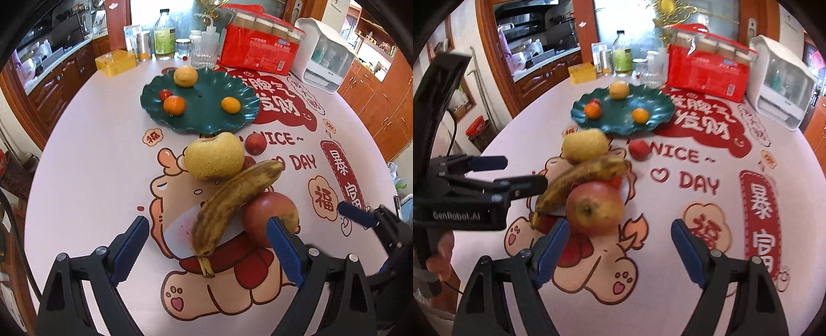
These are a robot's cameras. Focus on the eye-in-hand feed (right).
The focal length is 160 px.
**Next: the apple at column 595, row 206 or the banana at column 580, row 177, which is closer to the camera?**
the apple

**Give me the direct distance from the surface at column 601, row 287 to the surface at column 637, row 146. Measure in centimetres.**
20.6cm

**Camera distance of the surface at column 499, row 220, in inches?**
2.8in

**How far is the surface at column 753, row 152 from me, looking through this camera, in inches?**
10.2in

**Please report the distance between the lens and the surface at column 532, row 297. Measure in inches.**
1.8in

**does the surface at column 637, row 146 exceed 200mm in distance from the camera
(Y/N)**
Y

